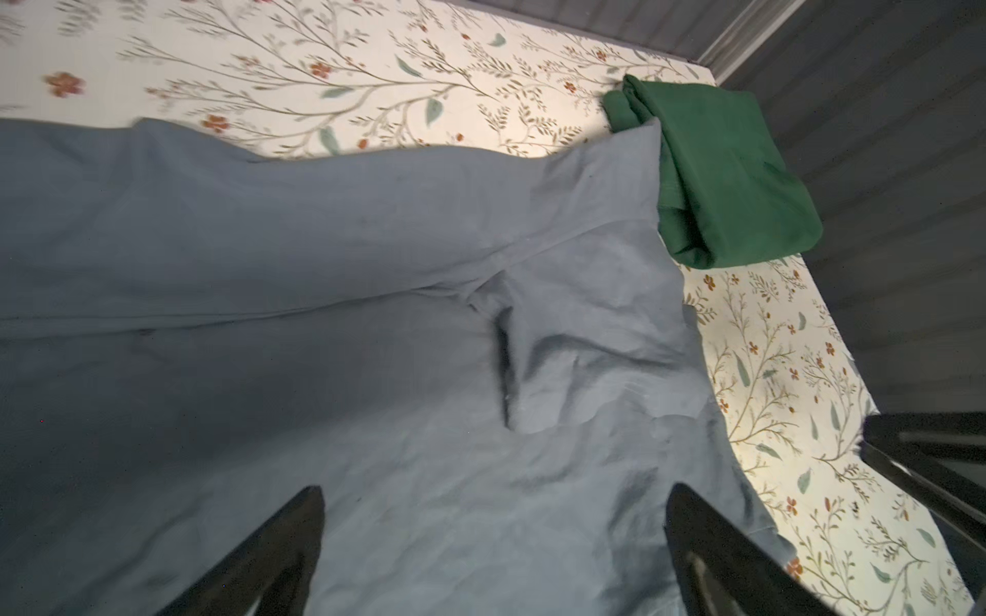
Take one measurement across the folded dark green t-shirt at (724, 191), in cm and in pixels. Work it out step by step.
Actual size ≈ 22.0 cm
Edge pixels: (672, 82), (758, 263)
Size in pixels = sqrt((758 - 672)^2 + (263 - 82)^2) = 200 px
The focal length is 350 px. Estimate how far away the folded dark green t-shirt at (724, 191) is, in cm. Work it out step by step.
Depth = focal length * actual size / size in pixels = 350 * 22.0 / 200 = 38.5 cm
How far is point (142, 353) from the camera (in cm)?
17.7
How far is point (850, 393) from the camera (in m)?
0.408
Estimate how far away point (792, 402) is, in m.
0.365
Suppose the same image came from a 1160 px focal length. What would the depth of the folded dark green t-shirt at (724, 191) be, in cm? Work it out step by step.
Depth = focal length * actual size / size in pixels = 1160 * 22.0 / 200 = 127.6 cm
